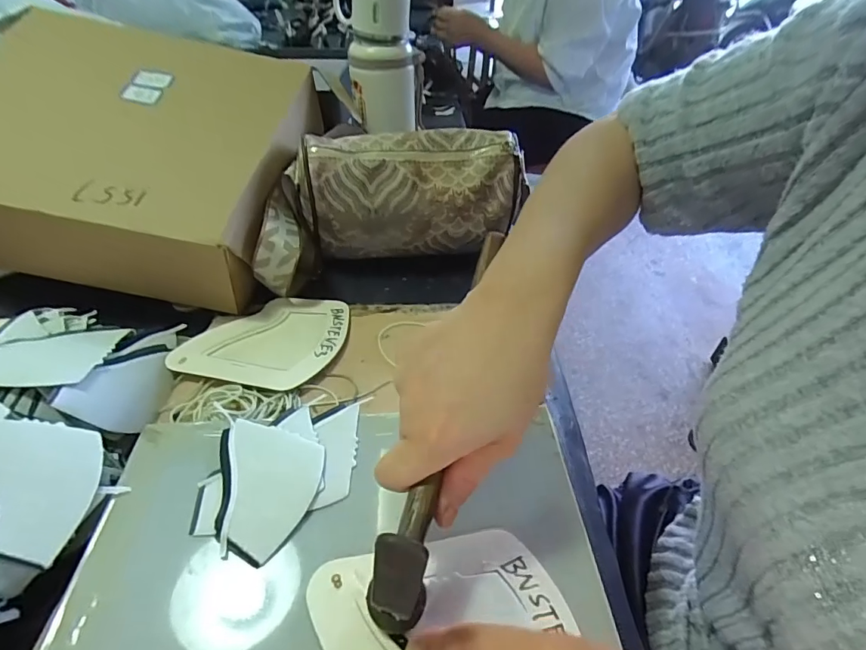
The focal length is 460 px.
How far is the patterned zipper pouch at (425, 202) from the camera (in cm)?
50.8
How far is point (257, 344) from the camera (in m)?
0.414
